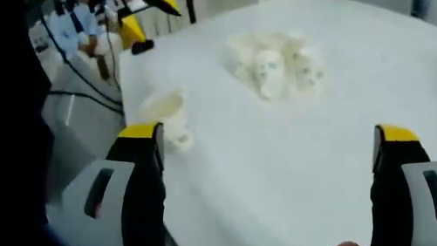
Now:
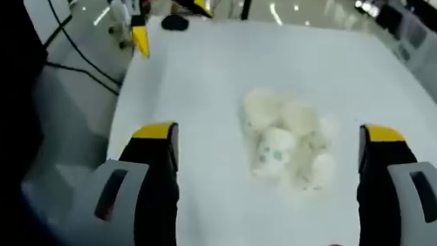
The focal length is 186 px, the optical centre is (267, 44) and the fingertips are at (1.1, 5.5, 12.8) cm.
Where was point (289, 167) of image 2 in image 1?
[287, 73]
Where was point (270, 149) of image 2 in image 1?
[266, 64]
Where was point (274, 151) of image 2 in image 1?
[269, 63]
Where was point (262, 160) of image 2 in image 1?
[263, 76]
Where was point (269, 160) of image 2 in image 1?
[268, 72]
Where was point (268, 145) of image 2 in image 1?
[262, 64]
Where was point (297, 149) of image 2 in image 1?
[284, 58]
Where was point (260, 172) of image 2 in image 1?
[264, 88]
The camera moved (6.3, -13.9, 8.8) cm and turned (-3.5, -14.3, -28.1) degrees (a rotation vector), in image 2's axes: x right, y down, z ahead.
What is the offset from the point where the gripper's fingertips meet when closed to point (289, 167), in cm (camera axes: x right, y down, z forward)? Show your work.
Match in image 1: (287, 73)
Lens distortion: too large to triangulate
Depth by eye ≈ 26.8 cm
Right of the camera ≈ 3.8 cm
Down from the camera ≈ 21.0 cm
Offset = (right, down, depth) − fingertips = (3.8, 21.0, 26.8) − (1.1, 5.5, 12.8) = (2.7, 15.5, 14.0) cm
Between the fingers? no
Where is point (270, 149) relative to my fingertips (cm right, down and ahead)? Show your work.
Match in image 1: (266, 64)
Lens distortion: too large to triangulate
Depth by eye ≈ 27.9 cm
Right of the camera ≈ 0.6 cm
Down from the camera ≈ 17.8 cm
Offset = (right, down, depth) − fingertips = (0.6, 17.8, 27.9) − (1.1, 5.5, 12.8) = (-0.5, 12.3, 15.1) cm
Between the fingers? no
